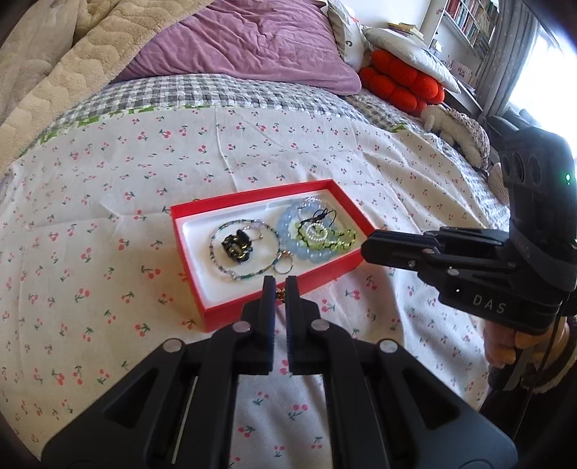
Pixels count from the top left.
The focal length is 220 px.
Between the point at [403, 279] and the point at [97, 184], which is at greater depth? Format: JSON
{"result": "point at [403, 279]"}
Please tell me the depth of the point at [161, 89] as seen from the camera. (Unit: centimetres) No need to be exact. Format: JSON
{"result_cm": 31}
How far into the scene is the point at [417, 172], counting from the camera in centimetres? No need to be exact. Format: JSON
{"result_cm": 38}
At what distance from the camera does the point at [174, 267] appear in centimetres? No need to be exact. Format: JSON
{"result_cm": 19}
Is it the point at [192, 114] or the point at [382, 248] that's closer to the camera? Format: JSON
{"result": "point at [382, 248]"}
